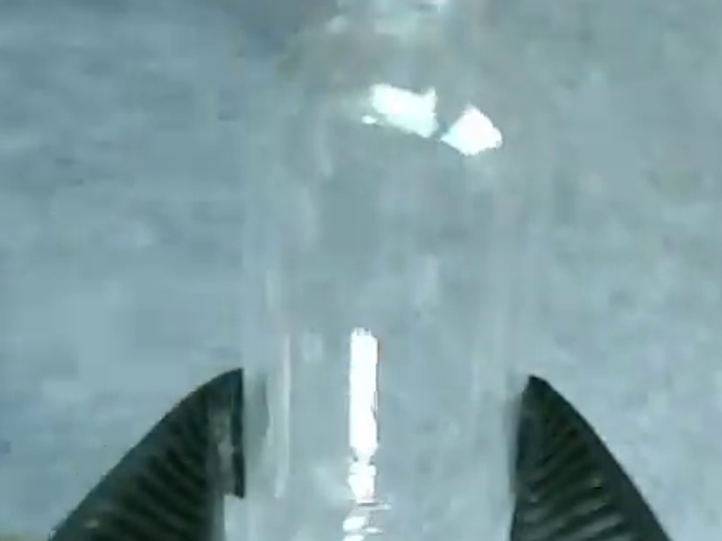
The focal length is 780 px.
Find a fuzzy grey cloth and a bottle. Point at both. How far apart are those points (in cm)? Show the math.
Fuzzy grey cloth: at (719, 4), depth ≈ 19.1 cm
Bottle: at (390, 178), depth ≈ 17.7 cm
Offset across the image ≈ 9.0 cm
Depth offset = 19.1 - 17.7 = 1.4 cm
Straight-line distance = sqrt(offset across the image^2 + depth offset^2) = sqrt(9.0^2 + 1.4^2) = 9.1 cm
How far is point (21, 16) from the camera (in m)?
0.178
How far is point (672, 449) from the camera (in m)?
0.222
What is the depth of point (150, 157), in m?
0.188
